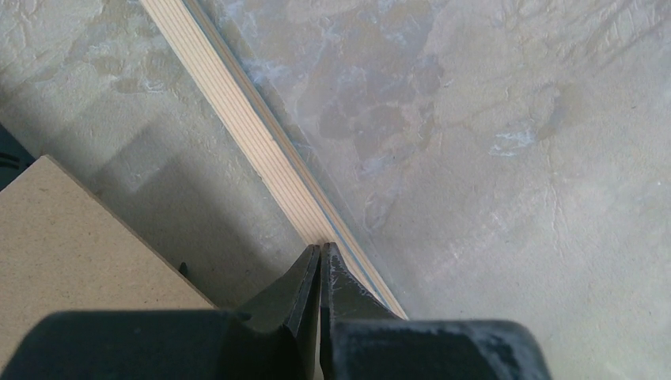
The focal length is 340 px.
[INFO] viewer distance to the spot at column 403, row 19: 16.3 centimeters
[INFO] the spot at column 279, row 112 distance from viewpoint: 16.3 centimeters
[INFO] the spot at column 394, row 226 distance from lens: 17.3 centimeters
